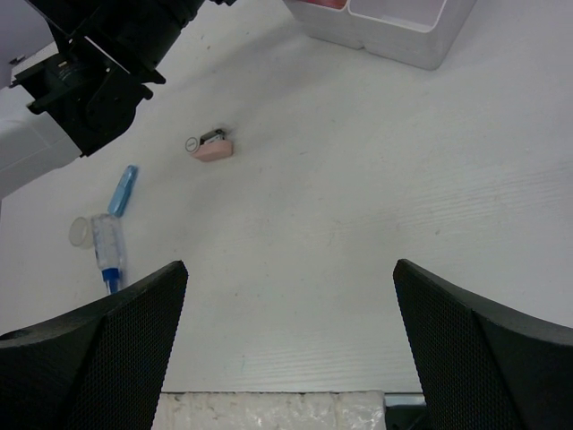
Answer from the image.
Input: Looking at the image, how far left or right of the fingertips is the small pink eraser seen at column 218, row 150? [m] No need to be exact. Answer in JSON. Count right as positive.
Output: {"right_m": -0.10}
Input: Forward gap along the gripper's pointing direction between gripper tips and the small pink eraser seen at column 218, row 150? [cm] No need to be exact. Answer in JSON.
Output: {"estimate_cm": 29}
